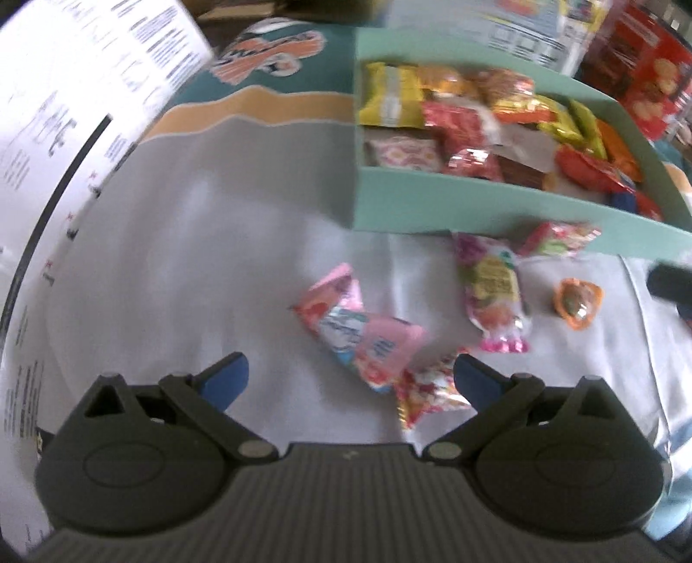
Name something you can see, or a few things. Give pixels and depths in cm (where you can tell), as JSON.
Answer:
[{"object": "purple-pink bag", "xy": [493, 295], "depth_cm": 19.1}, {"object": "mint-green box", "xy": [454, 208], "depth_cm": 19.2}, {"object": "printed white sheet", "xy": [65, 152]}, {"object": "pink packet", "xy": [359, 329], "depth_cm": 16.8}, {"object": "pink-green bar", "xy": [558, 238], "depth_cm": 18.9}, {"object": "orange egg-shaped treat", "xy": [578, 299], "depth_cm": 18.7}]

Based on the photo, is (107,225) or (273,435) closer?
(273,435)

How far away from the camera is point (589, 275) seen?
8.47 inches

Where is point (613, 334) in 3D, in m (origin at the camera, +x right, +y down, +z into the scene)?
(0.214, 0.046, 0.192)

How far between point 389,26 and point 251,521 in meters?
0.49

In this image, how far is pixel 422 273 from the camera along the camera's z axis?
204 mm

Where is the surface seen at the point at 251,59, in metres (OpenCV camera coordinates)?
(-0.127, -0.282, 0.334)

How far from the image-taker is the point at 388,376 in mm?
161

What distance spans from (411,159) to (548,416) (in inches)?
8.09

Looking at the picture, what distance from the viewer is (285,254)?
0.670 feet

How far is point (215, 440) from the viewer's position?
0.06 meters

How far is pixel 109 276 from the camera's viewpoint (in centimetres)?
18.8

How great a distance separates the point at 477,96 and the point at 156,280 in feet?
1.17

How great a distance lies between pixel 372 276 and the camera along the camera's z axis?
201mm

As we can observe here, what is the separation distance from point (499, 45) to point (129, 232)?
1.637 feet

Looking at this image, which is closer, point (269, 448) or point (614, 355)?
point (269, 448)

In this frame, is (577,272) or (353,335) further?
(577,272)

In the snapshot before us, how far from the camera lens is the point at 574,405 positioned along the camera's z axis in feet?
0.22
